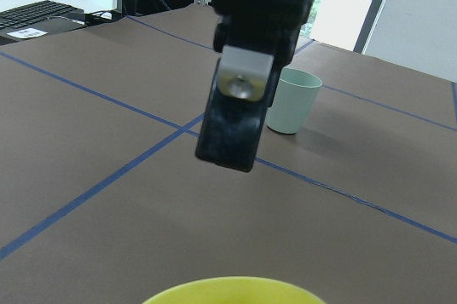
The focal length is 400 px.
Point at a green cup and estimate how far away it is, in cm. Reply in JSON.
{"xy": [298, 88], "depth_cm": 56.5}
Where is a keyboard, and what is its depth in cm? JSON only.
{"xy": [20, 24], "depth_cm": 101.8}
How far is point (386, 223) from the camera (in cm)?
47.4
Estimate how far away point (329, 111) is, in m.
0.74
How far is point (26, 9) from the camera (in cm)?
113.4
